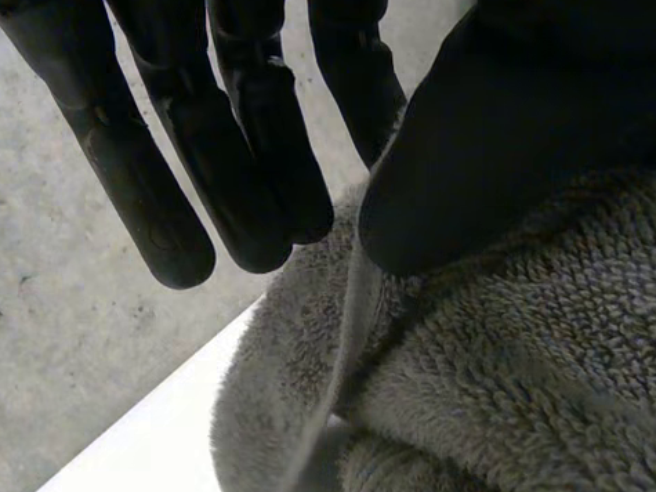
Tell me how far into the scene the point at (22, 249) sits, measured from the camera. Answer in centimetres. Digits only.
52.8
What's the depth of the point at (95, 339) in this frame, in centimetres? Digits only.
55.1
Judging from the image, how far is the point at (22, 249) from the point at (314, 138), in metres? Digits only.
0.441
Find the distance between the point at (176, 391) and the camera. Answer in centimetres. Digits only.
52.4
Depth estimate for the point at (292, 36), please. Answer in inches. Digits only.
33.3
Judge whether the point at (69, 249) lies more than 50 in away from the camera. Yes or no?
No.
